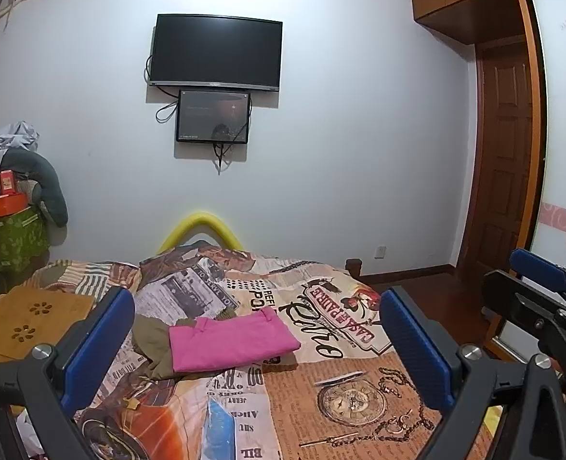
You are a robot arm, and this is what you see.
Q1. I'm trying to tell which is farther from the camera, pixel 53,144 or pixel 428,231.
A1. Pixel 428,231 is further away.

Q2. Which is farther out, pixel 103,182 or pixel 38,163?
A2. Pixel 103,182 is the farther one.

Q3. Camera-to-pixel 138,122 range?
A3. About 144 cm.

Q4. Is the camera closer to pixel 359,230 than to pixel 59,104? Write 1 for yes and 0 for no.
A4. 0

